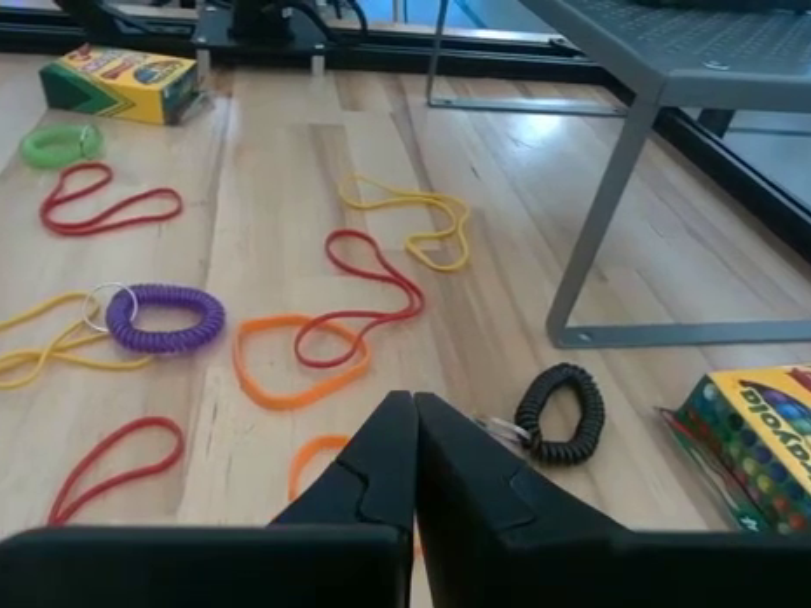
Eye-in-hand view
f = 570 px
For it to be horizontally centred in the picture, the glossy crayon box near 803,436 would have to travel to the left.
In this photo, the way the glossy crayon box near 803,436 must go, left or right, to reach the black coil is left.
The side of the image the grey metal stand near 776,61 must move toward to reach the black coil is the left.
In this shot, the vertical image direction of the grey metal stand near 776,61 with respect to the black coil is up.
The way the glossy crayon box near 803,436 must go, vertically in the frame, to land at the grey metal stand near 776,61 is up.
